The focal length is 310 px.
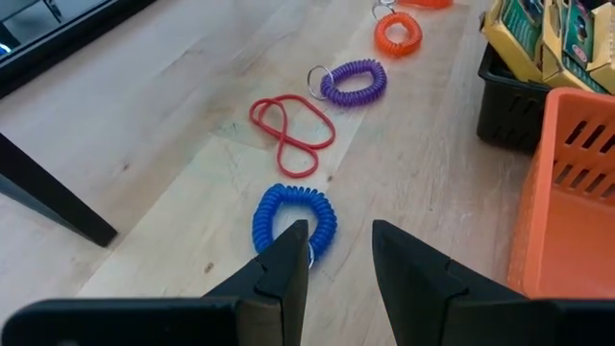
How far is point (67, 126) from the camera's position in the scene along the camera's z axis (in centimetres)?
23.9

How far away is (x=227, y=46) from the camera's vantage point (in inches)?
11.58

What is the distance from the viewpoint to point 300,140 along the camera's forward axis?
21.1cm

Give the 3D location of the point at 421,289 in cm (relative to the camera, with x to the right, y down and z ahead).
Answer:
(2.5, 2.5, 6.9)

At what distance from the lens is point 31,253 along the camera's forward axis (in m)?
0.174

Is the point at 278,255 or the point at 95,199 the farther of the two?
the point at 95,199

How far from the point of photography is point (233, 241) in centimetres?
16.9

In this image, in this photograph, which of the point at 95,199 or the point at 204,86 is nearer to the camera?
the point at 95,199

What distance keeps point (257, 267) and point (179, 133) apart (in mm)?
183

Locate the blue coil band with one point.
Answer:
(294, 220)

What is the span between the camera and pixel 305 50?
27.9cm

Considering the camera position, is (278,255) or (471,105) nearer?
(278,255)

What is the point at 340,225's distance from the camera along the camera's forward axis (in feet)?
0.559

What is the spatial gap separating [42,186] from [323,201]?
130 millimetres

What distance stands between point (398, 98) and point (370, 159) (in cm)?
6.3

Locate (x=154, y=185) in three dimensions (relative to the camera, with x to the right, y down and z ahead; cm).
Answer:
(-9.9, 0.6, 19.7)

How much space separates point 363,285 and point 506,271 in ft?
0.228

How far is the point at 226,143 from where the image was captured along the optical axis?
215mm

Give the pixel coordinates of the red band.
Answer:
(287, 134)
